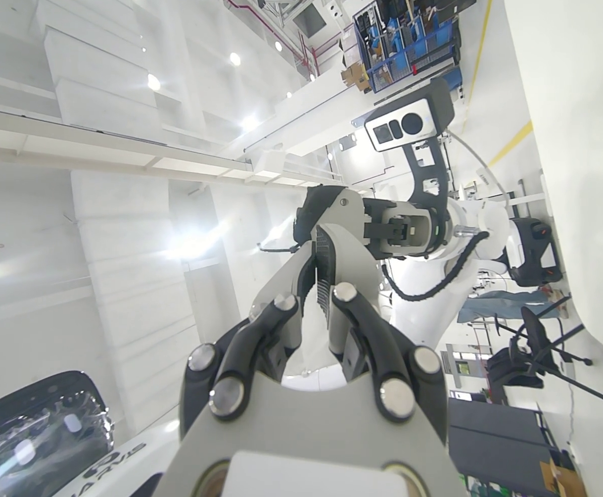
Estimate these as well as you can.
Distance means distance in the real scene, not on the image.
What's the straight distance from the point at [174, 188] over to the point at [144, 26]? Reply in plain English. approx 8.4 feet
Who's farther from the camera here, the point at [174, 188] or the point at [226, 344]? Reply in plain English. That's the point at [174, 188].
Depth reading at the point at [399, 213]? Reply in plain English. Roughly 0.7 feet from the viewpoint.
